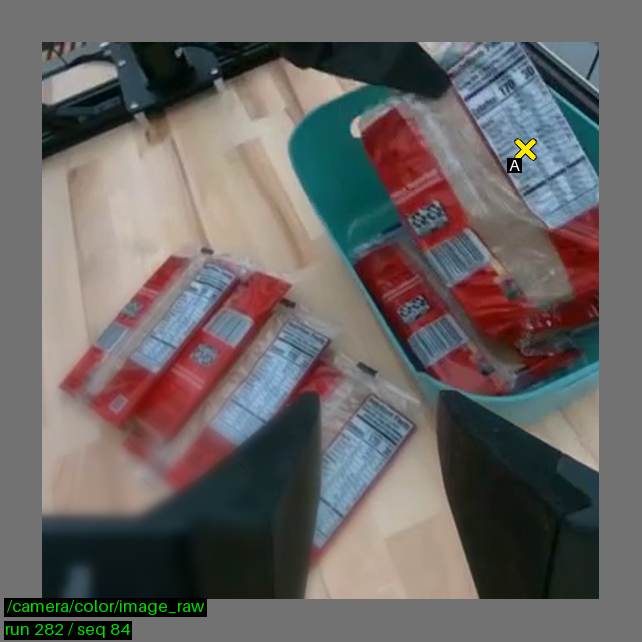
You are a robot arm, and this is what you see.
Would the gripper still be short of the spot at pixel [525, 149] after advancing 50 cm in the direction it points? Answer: No.
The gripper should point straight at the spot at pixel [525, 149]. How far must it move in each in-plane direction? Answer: 10 cm to the right, then 5 cm up.
